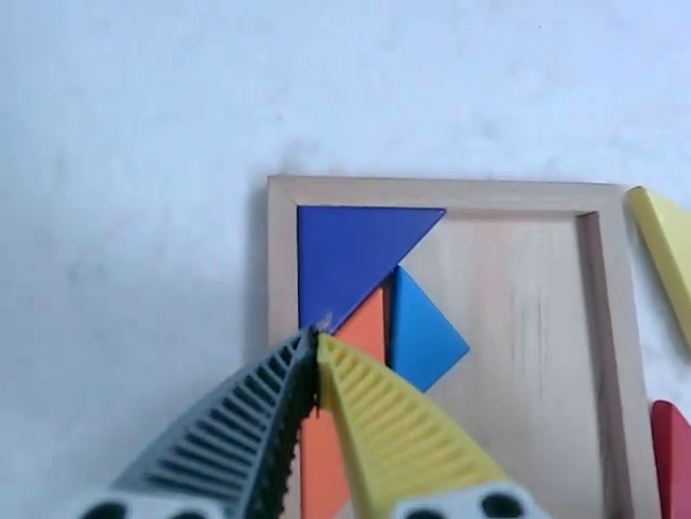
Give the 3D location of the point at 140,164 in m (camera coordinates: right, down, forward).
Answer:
(-0.065, -0.030, 0.154)

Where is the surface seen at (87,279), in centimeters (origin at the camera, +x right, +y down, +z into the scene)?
(-7.7, 0.6, 14.6)

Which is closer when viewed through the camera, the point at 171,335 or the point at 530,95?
the point at 171,335

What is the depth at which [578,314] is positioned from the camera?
166 millimetres

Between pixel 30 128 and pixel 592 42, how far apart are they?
0.20 m

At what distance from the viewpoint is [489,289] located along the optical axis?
0.536 feet

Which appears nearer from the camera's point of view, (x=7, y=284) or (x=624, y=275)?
(x=7, y=284)

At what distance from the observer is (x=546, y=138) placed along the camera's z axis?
179mm

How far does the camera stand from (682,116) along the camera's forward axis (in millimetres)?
190

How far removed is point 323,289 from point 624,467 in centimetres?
11.0

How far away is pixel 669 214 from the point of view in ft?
0.56

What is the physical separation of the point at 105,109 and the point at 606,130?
176 millimetres

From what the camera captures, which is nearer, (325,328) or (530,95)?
(325,328)

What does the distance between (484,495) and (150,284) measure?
0.370 ft

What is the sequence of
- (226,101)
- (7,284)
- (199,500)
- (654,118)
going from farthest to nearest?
(654,118) → (226,101) → (7,284) → (199,500)

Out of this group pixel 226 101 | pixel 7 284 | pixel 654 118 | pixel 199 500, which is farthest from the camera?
pixel 654 118

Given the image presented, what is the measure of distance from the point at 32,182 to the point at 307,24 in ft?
0.34

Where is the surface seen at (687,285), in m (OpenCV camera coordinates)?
(0.117, 0.009, 0.167)

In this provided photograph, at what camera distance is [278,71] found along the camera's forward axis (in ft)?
0.55

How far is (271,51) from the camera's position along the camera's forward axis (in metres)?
0.17

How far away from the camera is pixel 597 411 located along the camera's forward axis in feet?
0.53

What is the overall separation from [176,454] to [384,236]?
0.294ft

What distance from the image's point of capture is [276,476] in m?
0.09
